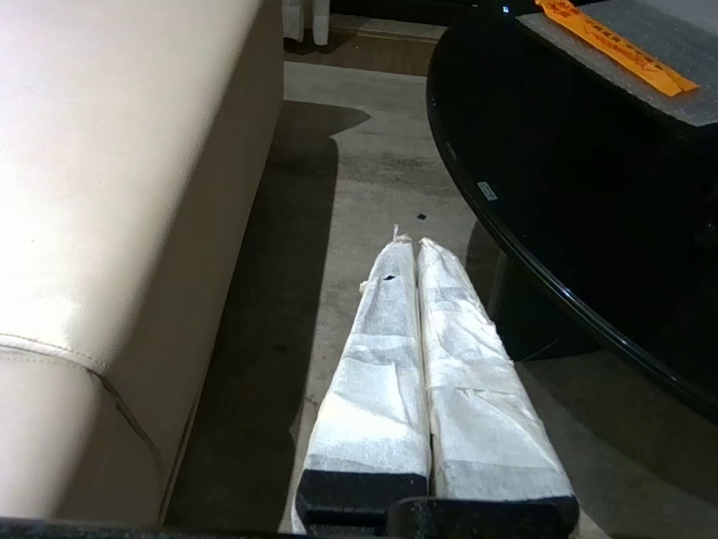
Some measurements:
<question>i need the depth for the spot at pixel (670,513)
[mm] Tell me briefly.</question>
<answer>The distance between the lens and the spot at pixel (670,513) is 695 mm.</answer>
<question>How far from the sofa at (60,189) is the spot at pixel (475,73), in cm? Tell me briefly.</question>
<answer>distance from the spot at pixel (475,73) to the sofa at (60,189) is roughly 47.9 cm</answer>
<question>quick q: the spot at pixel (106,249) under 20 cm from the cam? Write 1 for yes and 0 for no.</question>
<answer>0</answer>
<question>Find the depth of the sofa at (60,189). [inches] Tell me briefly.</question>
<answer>In this image, the depth of the sofa at (60,189) is roughly 17.4 in.</answer>
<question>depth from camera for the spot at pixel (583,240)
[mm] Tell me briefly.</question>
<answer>The camera is separated from the spot at pixel (583,240) by 450 mm.</answer>
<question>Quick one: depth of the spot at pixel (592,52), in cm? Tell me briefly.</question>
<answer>In camera coordinates, the spot at pixel (592,52) has a depth of 68.7 cm.</answer>
